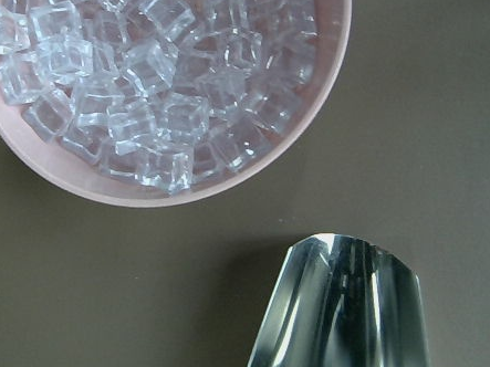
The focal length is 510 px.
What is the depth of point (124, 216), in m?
0.345
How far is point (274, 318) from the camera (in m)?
0.284
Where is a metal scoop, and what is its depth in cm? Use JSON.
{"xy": [343, 315], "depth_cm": 28.4}
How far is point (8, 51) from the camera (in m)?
0.292
